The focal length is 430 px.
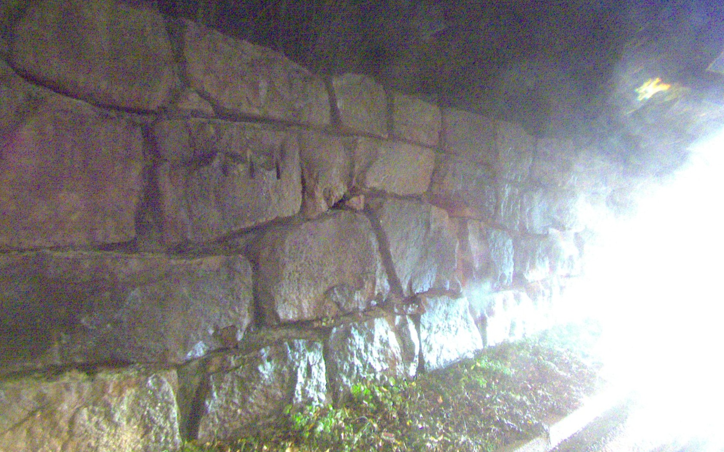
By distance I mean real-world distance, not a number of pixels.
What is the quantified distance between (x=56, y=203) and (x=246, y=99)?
1.18 m

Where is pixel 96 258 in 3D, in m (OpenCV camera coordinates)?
(-1.31, 0.15, 2.11)

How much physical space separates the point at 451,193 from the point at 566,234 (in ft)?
8.30

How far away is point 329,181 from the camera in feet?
10.1

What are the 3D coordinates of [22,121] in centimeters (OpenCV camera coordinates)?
(-157, -47, 197)

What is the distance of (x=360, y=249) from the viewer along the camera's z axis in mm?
3247

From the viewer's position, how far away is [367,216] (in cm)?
332

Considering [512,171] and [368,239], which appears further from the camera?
[512,171]

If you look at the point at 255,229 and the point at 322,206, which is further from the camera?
the point at 322,206

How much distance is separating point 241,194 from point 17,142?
109 cm

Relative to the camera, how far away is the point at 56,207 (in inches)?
80.2

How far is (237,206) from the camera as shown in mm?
2592

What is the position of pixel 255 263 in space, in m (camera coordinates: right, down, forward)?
(-0.67, 0.23, 2.69)

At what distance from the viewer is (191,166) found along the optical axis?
2407 mm

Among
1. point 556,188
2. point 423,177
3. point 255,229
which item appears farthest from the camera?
point 556,188

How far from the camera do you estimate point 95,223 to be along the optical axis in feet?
6.95

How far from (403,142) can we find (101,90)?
2256 millimetres

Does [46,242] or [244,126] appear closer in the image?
[46,242]

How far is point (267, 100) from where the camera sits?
9.10 ft

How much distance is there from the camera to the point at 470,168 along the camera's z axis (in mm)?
4246

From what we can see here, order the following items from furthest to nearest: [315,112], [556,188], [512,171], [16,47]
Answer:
1. [556,188]
2. [512,171]
3. [315,112]
4. [16,47]

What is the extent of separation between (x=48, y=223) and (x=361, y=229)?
1911mm

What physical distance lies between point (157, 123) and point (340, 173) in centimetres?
127
